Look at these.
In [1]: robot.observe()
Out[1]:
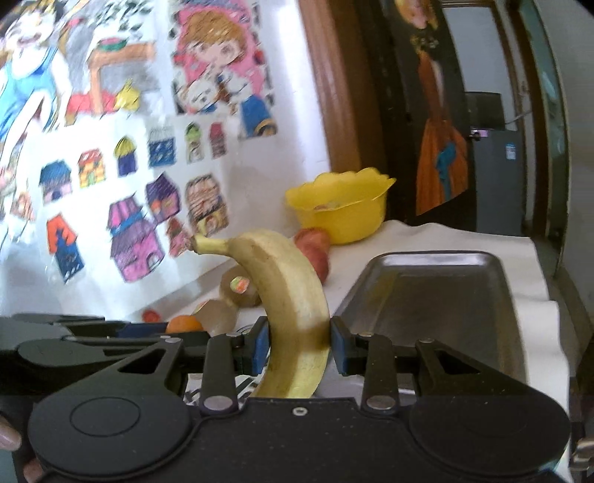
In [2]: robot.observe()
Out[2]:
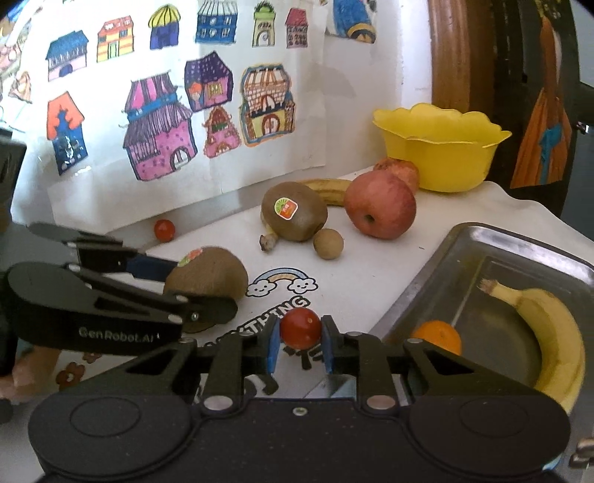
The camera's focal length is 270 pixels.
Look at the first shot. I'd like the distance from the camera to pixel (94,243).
28.1 cm
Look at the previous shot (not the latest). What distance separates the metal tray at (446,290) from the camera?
31.6 cm
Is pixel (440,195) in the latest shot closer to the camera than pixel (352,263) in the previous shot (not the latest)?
yes
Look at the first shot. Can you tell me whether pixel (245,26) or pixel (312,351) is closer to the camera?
pixel (312,351)
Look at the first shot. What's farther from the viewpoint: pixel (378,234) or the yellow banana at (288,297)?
pixel (378,234)
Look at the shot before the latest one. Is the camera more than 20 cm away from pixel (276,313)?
no
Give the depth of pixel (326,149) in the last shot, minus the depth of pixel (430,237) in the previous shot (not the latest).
-8.4 cm
